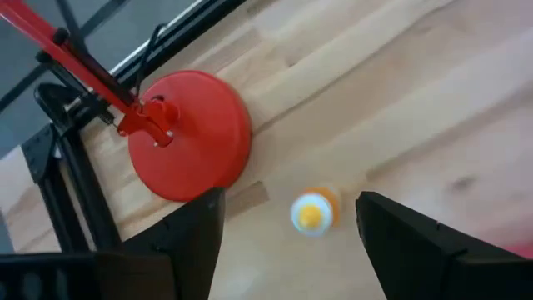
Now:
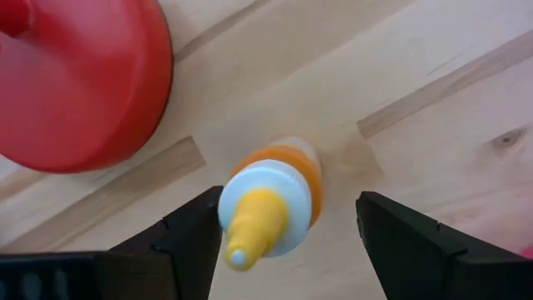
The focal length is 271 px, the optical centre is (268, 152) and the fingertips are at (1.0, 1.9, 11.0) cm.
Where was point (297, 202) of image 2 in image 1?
[323, 212]
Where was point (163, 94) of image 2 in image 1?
[245, 156]
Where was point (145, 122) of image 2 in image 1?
[235, 172]
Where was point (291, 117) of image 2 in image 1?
[324, 169]
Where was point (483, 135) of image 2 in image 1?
[447, 179]
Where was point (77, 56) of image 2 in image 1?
[201, 135]
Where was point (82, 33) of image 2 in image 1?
[204, 121]
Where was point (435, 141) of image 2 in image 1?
[415, 183]
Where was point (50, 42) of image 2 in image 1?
[188, 128]
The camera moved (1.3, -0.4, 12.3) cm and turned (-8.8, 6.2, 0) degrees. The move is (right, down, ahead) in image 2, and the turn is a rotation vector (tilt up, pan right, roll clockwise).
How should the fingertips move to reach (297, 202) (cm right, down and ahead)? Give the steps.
Match in image 1: (323, 212)
Lens distortion: small
With the camera's turn undone = (323, 212) rotated by (8.8, -6.2, 0) degrees = (292, 169)
Parallax in y = 169 - 202 = -33 px
Pixels from centre = 169 - 152 = 17 px
Depth = (focal length * move down - pixels from centre * move ahead) / parallax = (271 * (-0.4) - 17 * 12.3) / (-33) = (-108.4 - 209.1) / (-33) = -317.5 / (-33) = 9.6 cm
Right of the camera = (x - centre x) * depth / focal length = (297 - 268) * 9.6 / 271 = 1.0 cm
Down from the camera = (y - centre y) * depth / focal length = (202 - 152) * 9.6 / 271 = 1.8 cm
From the fingertips = (right, down, depth) - fingertips = (1.0, 1.8, 9.6) - (1.0, 1.9, 11.0) = (0.0, -0.1, -1.4) cm
Is that point where the fingertips would close? yes
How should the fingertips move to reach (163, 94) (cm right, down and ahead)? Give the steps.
Match in image 1: (245, 156)
Lens distortion: small
With the camera's turn undone = (245, 156) rotated by (8.8, -6.2, 0) degrees = (215, 114)
Parallax in x = 215 - 163 = 52 px
Pixels from centre = 215 - 268 = -53 px
Depth = (focal length * move right - pixels from centre * move ahead) / parallax = (271 * 1.3 - (-53) * 12.3) / 52 = (352.3 - (-651.9)) / 52 = 1004.2 / 52 = 19.3 cm
Right of the camera = (x - centre x) * depth / focal length = (163 - 268) * 19.3 / 271 = -7.5 cm
Down from the camera = (y - centre y) * depth / focal length = (94 - 152) * 19.3 / 271 = -4.1 cm
From the fingertips = (right, down, depth) - fingertips = (-7.5, -4.1, 19.3) - (1.0, 1.9, 11.0) = (-8.5, -6.0, 8.3) cm
Is that point where the fingertips would close? no
